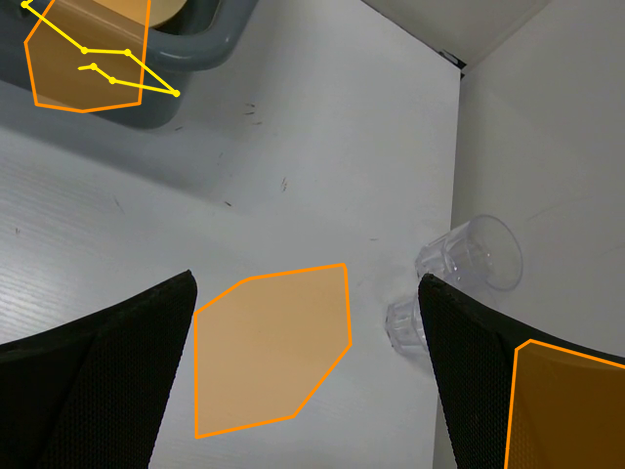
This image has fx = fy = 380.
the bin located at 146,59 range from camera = 23.7 centimeters
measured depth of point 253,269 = 36.1 centimeters
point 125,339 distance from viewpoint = 9.6 centimeters
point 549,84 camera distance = 48.2 centimeters
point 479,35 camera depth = 62.7 centimeters
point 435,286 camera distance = 12.8 centimeters
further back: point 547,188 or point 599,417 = Point 547,188
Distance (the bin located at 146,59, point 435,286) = 22.3 centimeters
